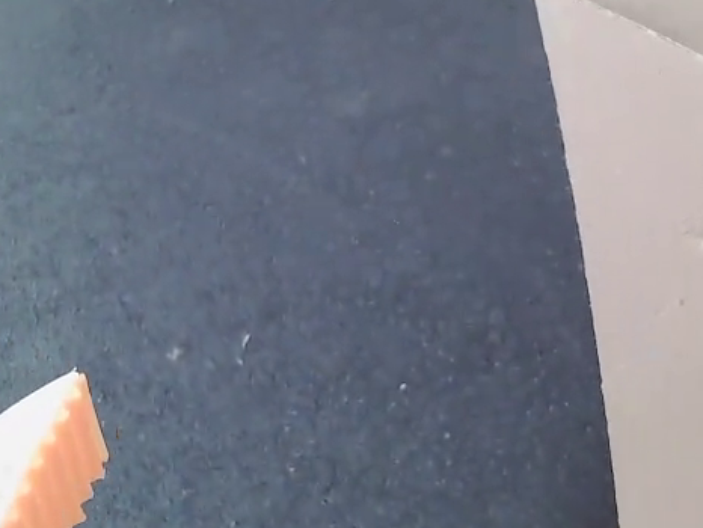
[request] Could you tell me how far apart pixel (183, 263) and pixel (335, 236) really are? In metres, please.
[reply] ~0.057 metres
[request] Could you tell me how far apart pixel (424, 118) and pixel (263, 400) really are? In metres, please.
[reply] ~0.124 metres
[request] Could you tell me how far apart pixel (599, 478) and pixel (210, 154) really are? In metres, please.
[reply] ~0.187 metres
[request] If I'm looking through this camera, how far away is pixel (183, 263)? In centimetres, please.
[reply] 29.9 centimetres, roughly.
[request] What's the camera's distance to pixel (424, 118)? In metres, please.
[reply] About 0.317 metres.
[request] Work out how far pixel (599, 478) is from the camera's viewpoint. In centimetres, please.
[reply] It's 26.2 centimetres away.
